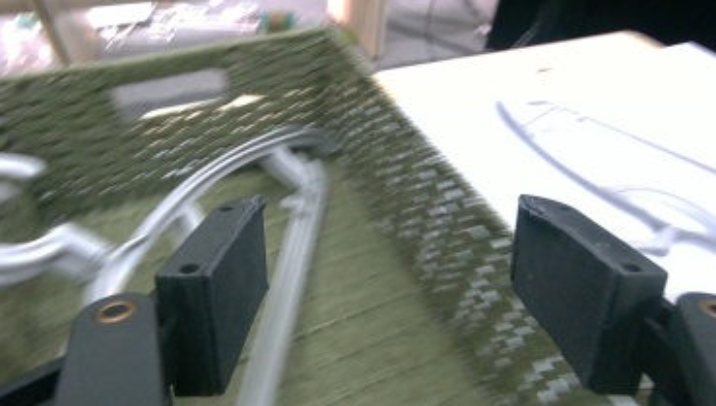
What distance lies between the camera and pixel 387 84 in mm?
542

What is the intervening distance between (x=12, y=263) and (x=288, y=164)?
203 millimetres

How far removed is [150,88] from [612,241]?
1.819 meters

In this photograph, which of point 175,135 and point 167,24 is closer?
point 175,135

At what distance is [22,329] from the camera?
25.7 cm

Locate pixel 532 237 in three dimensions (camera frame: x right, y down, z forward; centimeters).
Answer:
(3.9, 0.8, 9.3)

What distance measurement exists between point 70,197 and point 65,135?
0.196 ft

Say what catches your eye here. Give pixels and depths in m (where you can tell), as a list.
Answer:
- hanger (286,168)
- basket wall (412,183): 0.273 m

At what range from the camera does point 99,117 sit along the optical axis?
1.007ft

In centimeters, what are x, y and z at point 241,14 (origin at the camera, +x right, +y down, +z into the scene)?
(-59.1, -95.5, 210.5)

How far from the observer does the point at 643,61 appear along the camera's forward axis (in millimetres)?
597

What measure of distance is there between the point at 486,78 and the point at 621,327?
0.545 m

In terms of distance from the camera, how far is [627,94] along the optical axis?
1.747ft

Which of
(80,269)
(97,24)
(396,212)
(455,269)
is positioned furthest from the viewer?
(97,24)

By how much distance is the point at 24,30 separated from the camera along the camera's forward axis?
6.059 ft

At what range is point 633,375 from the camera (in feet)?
0.240

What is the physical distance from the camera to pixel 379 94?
0.286 meters

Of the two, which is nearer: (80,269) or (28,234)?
(80,269)
